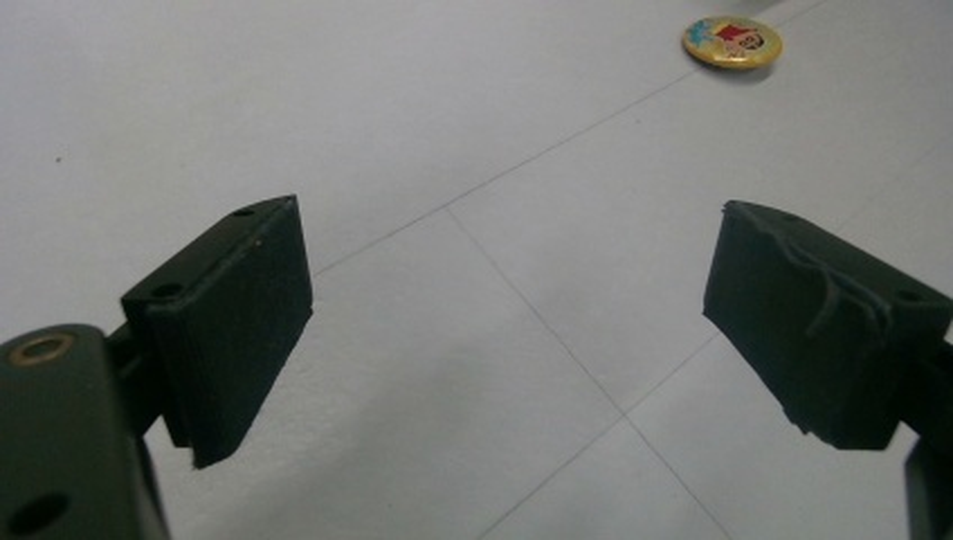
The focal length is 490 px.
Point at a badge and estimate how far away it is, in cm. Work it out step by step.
Location: (733, 43)
Endpoints: (682, 42), (781, 42)
Span in the image = 781 - 682 = 99 px
True span ≈ 4.5 cm
Depth = focal length · true span / span in the image = 490 · 4.5 / 99 = 22.3 cm
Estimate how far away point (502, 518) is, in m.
0.12
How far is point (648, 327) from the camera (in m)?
0.16
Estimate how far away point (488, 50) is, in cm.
22.6
